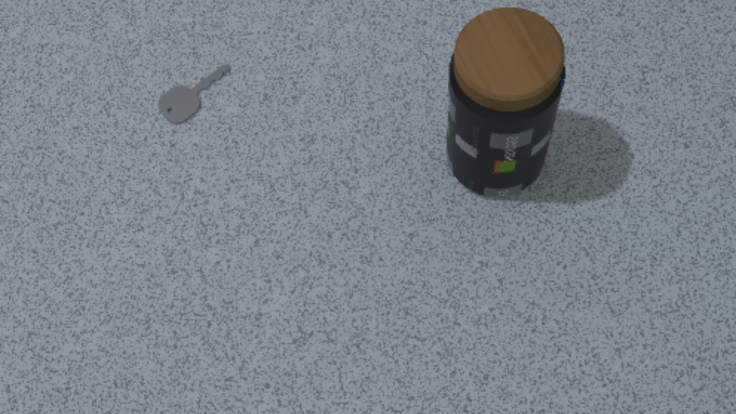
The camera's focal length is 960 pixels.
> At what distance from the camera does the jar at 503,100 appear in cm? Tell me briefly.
It's 49.3 cm away.
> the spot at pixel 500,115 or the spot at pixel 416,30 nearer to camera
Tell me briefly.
The spot at pixel 500,115 sits closer.
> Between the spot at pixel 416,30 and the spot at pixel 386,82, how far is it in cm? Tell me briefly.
It's about 4.5 cm.
